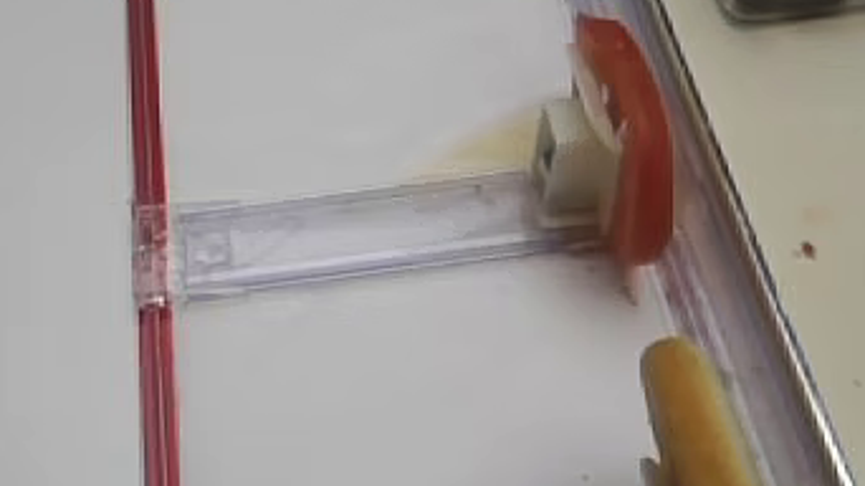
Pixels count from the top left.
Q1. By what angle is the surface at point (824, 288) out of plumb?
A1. Approx. 89°.

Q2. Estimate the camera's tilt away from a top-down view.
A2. Approx. 37°.

